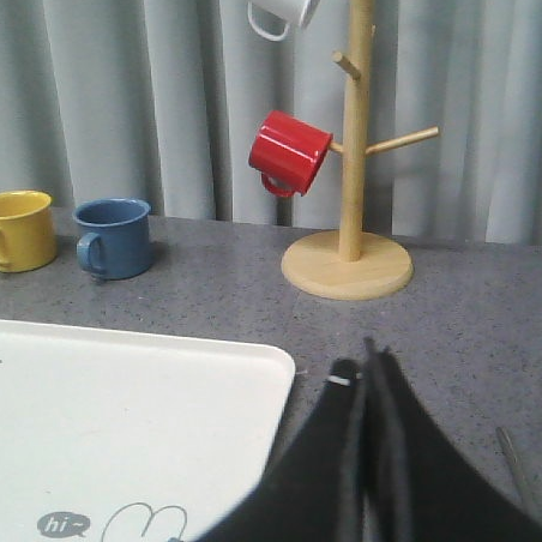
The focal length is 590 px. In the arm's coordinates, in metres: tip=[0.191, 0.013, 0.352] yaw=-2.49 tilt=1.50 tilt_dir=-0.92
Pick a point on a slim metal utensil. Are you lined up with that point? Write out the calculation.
Slim metal utensil: at (515, 461)
Where the gripper would land if lowered vertically: below the picture
Offset right in the picture ≈ 0.105 m
Offset up in the picture ≈ 0.229 m
Picture right, in the arm's axes = (cos(yaw), sin(yaw)) = (cos(-2.49), sin(-2.49)) = (-0.795, -0.606)
Picture up, in the arm's axes = (-sin(yaw), cos(yaw)) = (0.606, -0.795)
Move = offset right · picture right + offset up · picture up = 0.105 · (-0.795, -0.606) + 0.229 · (0.606, -0.795) = (0.055, -0.246) m
New position = tip + move = (0.191, 0.013) + (0.055, -0.246) = (0.246, -0.233) m
Length of the move = √(0.055² + (-0.246)²) = 0.252 m
Lined up (within 0.02 m)? 0.252 ≥ 0.02, so no
